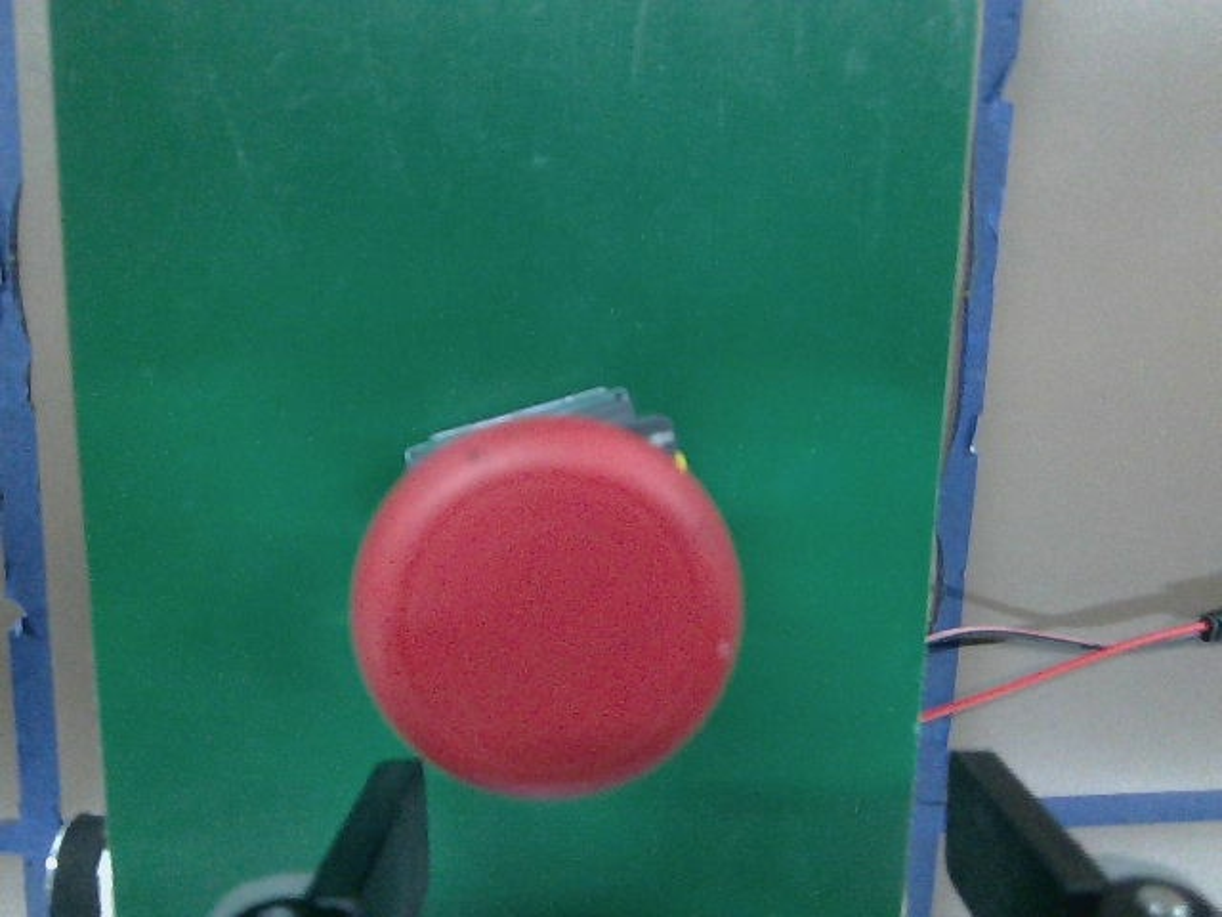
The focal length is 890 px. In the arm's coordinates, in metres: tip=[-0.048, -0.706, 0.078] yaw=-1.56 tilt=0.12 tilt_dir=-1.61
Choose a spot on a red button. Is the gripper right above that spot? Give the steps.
Red button: at (548, 591)
Where the gripper would land: (673, 761)
Error right in the picture ≈ -0.024 m
Error up in the picture ≈ 0.042 m
Picture right, in the arm's axes = (cos(yaw), sin(yaw)) = (cos(-1.56), sin(-1.56)) = (0.011, -1.000)
Picture up, in the arm's axes = (-sin(yaw), cos(yaw)) = (1.000, 0.011)
Move = error right × picture right + error up × picture up = -0.024 × (0.011, -1.000) + 0.042 × (1.000, 0.011) = (0.042, 0.024) m
New position = tip + move = (-0.048, -0.706) + (0.042, 0.024) = (-0.006, -0.682) m
Length of the move = √(0.042² + 0.024²) = 0.048 m
Lined up (within 0.02 m)? 0.048 ≥ 0.02, so no
